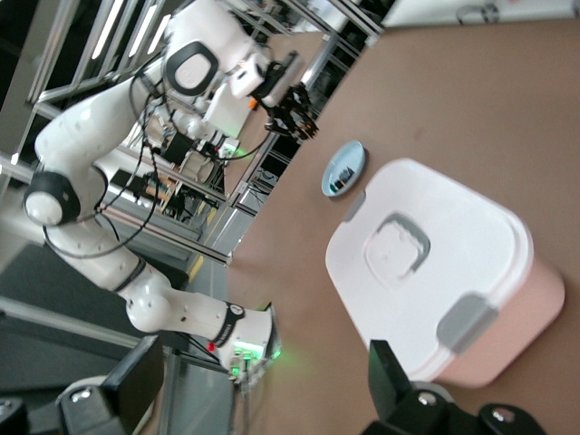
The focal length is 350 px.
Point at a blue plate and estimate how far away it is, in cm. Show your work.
Pixel: (343, 171)
Endpoints: (327, 195), (361, 144)
Size in pixels = √((361 - 327)² + (195 - 144)²) = 61 px
Real size ≈ 17.7 cm
Depth = focal length · real size / size in pixels = 350 · 17.7 / 61 = 101.6 cm
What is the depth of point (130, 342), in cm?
177.2
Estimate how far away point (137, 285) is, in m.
0.856
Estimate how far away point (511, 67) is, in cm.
67.6
